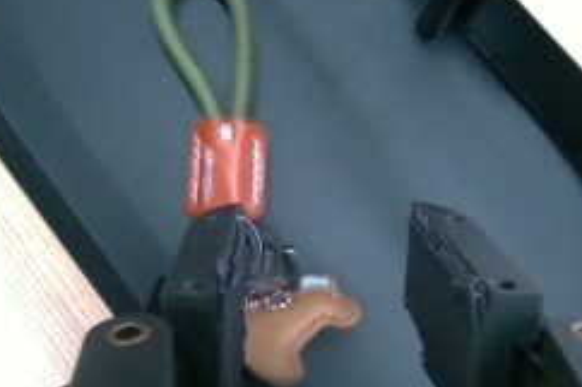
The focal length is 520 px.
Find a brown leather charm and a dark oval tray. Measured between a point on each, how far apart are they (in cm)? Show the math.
Brown leather charm: at (284, 328), depth ≈ 16.6 cm
Dark oval tray: at (462, 121), depth ≈ 18.5 cm
Offset in the image plane ≈ 9.4 cm
Depth offset = 18.5 - 16.6 = 1.9 cm
Distance = √(offset in the image plane² + depth offset²) = √(9.4² + 1.9²) = 9.6 cm
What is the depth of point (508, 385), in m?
0.07
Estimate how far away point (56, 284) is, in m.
0.18
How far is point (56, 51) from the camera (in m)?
0.19
